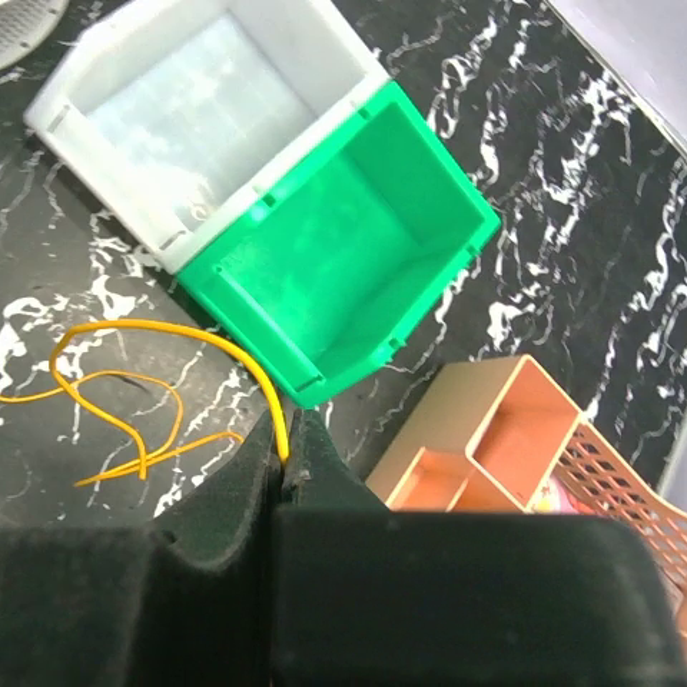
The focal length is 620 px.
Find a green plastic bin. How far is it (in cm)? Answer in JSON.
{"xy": [322, 275], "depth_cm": 45.0}
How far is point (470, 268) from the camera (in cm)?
50.8
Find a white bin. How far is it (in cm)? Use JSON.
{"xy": [201, 89], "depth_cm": 42.0}
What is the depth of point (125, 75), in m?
0.379
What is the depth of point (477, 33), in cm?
53.2
